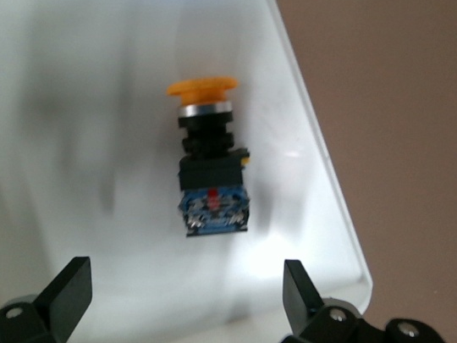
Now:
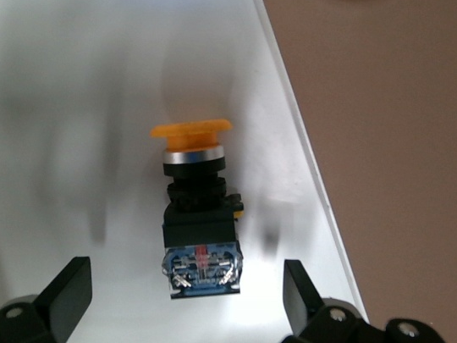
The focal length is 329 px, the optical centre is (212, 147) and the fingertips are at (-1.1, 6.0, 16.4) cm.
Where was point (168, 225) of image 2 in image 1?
[184, 171]
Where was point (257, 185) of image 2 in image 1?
[262, 140]
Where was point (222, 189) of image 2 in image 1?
[231, 139]
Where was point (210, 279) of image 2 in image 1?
[221, 218]
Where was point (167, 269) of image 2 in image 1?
[183, 210]
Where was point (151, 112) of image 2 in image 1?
[165, 77]
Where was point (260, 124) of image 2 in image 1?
[264, 86]
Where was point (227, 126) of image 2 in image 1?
[234, 82]
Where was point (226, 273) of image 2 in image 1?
[235, 214]
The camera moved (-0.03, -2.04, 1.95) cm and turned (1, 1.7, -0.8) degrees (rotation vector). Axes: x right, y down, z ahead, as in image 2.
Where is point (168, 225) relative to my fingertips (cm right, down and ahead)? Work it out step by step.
In image 1: (184, 171)
Lens distortion: small
Corrected for the turn = (184, 171) rotated by (-1, -1.7, 0.8) degrees = (174, 176)
Shift in y = 176 - 225 = -49 px
Pixels from centre = 176 - 147 = 29 px
Depth = (focal length × move down - pixels from centre × move ahead) / shift = (329 × (-2.04) - 29 × 1.95) / (-49) = (-671.16 - 56.55) / (-49) = -727.71 / (-49) = 14.9 cm
Right of the camera = (x - centre x) × depth / focal length = (168 - 212) × 14.9 / 329 = -2.0 cm
Down from the camera = (y - centre y) × depth / focal length = (225 - 147) × 14.9 / 329 = 3.5 cm
From the fingertips = (right, down, depth) - fingertips = (-2.0, 3.5, 14.9) - (-1.1, 6.0, 16.4) = (-0.9, -2.5, -1.5) cm
Between the fingers? no
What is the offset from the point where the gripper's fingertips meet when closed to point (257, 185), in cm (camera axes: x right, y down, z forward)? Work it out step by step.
In image 1: (262, 140)
Lens distortion: small
Corrected for the turn = (262, 140) rotated by (-1, -1.7, 0.8) degrees = (252, 146)
Shift in y = 146 - 185 = -39 px
Pixels from centre = 146 - 147 = -1 px
Depth = (focal length × move down - pixels from centre × move ahead) / shift = (329 × (-2.04) - (-1) × 1.95) / (-39) = (-671.16 - (-1.95)) / (-39) = -669.21 / (-39) = 17.2 cm
Right of the camera = (x - centre x) × depth / focal length = (257 - 212) × 17.2 / 329 = 2.4 cm
Down from the camera = (y - centre y) × depth / focal length = (185 - 147) × 17.2 / 329 = 2.0 cm
From the fingertips = (right, down, depth) - fingertips = (2.4, 2.0, 17.2) - (-1.1, 6.0, 16.4) = (3.5, -4.0, 0.8) cm
Between the fingers? no
